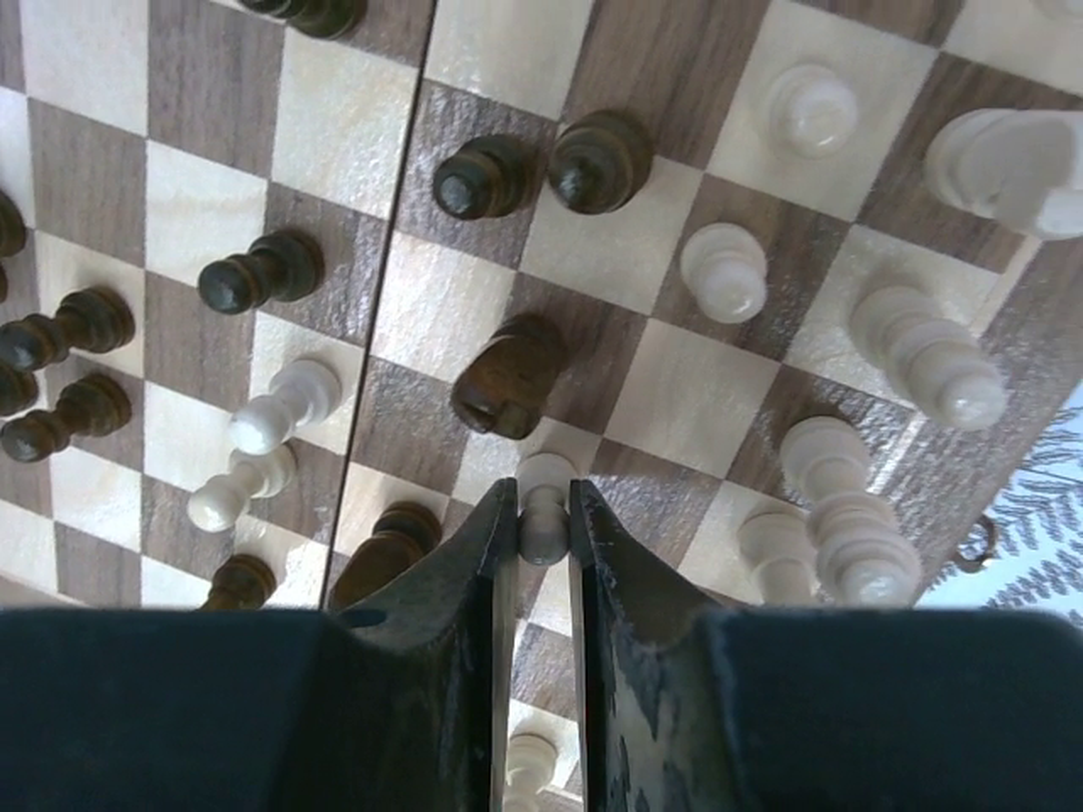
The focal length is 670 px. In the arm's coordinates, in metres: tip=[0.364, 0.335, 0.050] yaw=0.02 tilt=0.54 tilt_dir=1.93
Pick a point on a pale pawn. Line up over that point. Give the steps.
Pale pawn: at (302, 398)
Spot straight below the gripper: (540, 499)
Offset right in the image: about -0.056 m
Offset up in the image: about 0.021 m
Image right, in the arm's axes = (cos(yaw), sin(yaw)) = (cos(0.02), sin(0.02)) = (1.000, 0.020)
Image up, in the arm's axes = (-sin(yaw), cos(yaw)) = (-0.020, 1.000)
Move = offset right * image right + offset up * image up = -0.056 * (1.000, 0.020) + 0.021 * (-0.020, 1.000) = (-0.056, 0.020) m
Goal = tip + move = (0.364, 0.335) + (-0.056, 0.020) = (0.308, 0.355) m
Length of the move = sqrt((-0.056)^2 + 0.020^2) = 0.059 m
Lined up before moving (within 0.02 m)? 0.059 >= 0.02, so no
